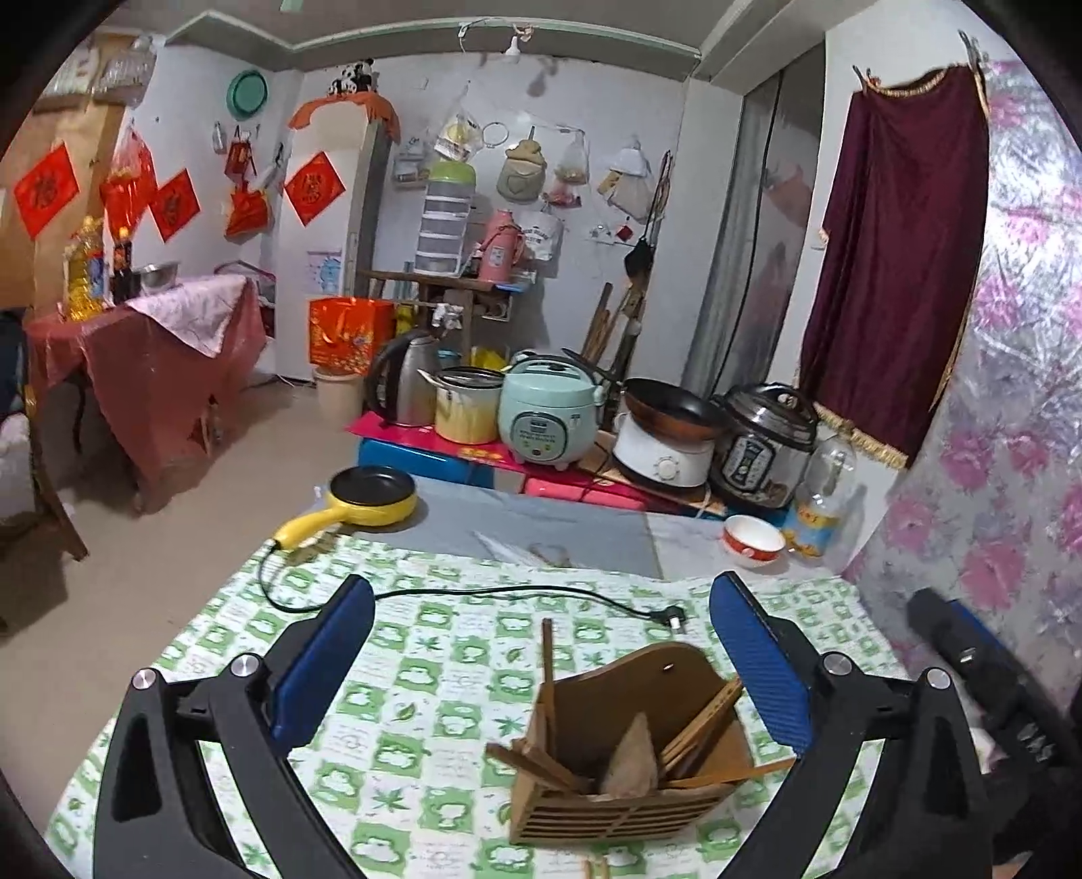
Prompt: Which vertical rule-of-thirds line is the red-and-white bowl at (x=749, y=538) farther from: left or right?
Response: left

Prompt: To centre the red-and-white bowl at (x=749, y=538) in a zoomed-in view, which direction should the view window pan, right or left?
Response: right

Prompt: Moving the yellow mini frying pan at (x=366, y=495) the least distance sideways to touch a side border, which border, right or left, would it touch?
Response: left

